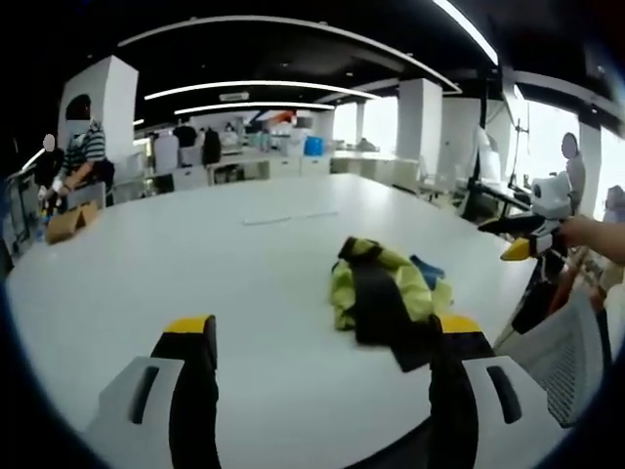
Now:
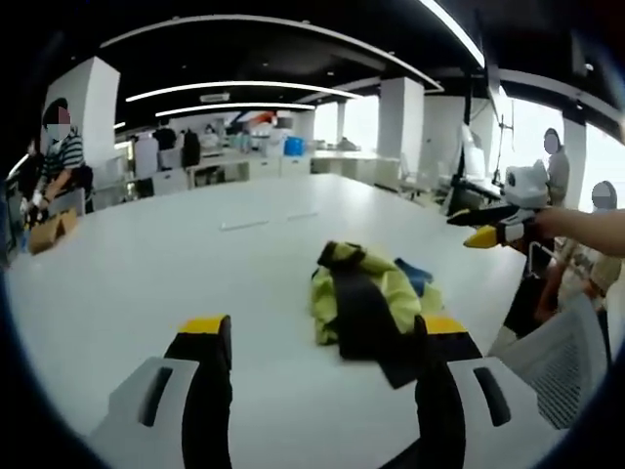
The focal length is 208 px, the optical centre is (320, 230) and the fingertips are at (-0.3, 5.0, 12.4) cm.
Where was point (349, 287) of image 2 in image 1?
[366, 279]
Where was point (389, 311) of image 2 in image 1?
[402, 301]
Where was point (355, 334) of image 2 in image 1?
[371, 323]
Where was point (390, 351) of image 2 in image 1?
[402, 338]
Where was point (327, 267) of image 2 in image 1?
[347, 260]
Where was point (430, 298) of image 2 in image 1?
[441, 292]
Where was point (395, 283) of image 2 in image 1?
[409, 277]
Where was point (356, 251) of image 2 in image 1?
[374, 246]
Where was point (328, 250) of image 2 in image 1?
[348, 245]
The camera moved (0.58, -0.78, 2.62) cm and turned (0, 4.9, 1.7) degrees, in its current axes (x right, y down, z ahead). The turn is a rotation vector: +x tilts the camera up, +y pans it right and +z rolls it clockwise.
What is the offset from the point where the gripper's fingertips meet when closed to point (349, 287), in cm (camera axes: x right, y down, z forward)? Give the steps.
Match in image 1: (366, 279)
Lens distortion: small
Without the rotation = (366, 279) rotated by (0, -4.9, -1.7) degrees = (349, 277)
Disparity in y = 277 - 287 = -10 px
Pixels from centre = 277 - 230 = 47 px
Depth = (focal length * move down - pixels from centre * move ahead) / disparity = (208 * (-0.78) - 47 * 2.62) / (-10) = (-162.24 - 123.14) / (-10) = -285.38 / (-10) = 28.5 cm
Right of the camera ~ 4.0 cm
Down from the camera ~ 8.1 cm
Offset = (right, down, depth) - fingertips = (4.0, 8.1, 28.5) - (-0.3, 5.0, 12.4) = (4.3, 3.1, 16.1) cm
Between the fingers? no
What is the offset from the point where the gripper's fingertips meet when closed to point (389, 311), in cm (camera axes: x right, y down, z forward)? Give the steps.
Match in image 1: (402, 301)
Lens distortion: small
Without the rotation = (402, 301) rotated by (0, -4.9, -1.7) degrees = (384, 297)
Disparity in y = 297 - 311 = -14 px
Pixels from centre = 297 - 230 = 67 px
Depth = (focal length * move down - pixels from centre * move ahead) / disparity = (208 * (-0.78) - 67 * 2.62) / (-14) = (-162.24 - 175.54) / (-14) = -337.78 / (-14) = 24.1 cm
Right of the camera ~ 8.7 cm
Down from the camera ~ 10.3 cm
Offset = (right, down, depth) - fingertips = (8.7, 10.3, 24.1) - (-0.3, 5.0, 12.4) = (9.0, 5.3, 11.7) cm
Between the fingers? no
